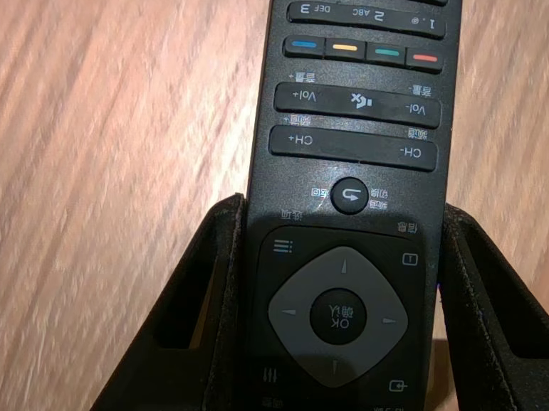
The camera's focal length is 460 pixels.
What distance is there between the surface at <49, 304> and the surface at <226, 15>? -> 3.9 inches.
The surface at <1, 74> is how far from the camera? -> 5.5 inches.
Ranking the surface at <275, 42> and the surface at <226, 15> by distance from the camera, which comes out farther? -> The surface at <226, 15>.
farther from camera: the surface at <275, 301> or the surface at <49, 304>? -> The surface at <49, 304>.
